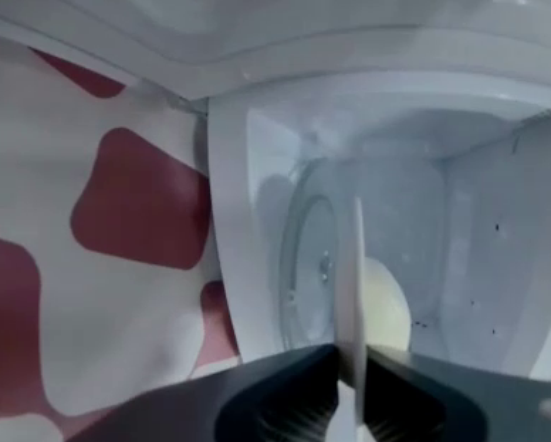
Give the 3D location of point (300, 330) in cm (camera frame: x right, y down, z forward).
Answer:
(1.7, 8.9, 16.2)

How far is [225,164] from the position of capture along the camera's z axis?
0.127m

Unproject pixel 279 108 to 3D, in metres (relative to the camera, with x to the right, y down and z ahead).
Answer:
(0.000, -0.061, 0.113)

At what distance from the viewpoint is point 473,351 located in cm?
16.1

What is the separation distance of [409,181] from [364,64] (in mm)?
288

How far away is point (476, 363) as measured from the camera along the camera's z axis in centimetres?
14.9

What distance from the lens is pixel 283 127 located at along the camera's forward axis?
0.464 feet

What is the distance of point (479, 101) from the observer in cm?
6.6

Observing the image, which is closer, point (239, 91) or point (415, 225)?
point (239, 91)

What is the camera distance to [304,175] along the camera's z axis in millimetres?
178

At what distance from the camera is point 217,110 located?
0.120 meters

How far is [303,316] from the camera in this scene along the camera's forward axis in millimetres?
167

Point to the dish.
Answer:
(357,287)

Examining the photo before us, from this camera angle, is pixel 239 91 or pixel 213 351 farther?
pixel 213 351

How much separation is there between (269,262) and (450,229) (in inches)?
12.30

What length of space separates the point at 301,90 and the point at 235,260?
10.1 centimetres

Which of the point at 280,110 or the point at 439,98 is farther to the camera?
the point at 280,110

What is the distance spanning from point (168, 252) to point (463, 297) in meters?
0.352
